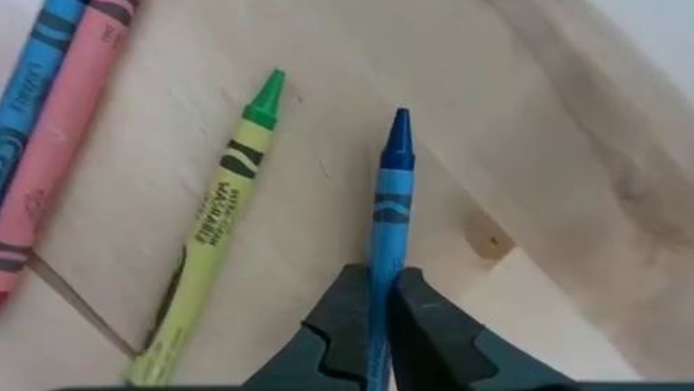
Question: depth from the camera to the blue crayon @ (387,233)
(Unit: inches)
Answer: ~4.0 inches

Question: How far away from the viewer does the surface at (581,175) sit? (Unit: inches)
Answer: ~4.5 inches

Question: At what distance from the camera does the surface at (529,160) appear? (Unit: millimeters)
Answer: ~114 millimeters

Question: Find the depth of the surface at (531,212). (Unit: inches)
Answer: ~4.5 inches

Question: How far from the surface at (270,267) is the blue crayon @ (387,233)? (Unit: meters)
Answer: ~0.031 meters

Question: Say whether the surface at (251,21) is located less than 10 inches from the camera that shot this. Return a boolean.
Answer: true

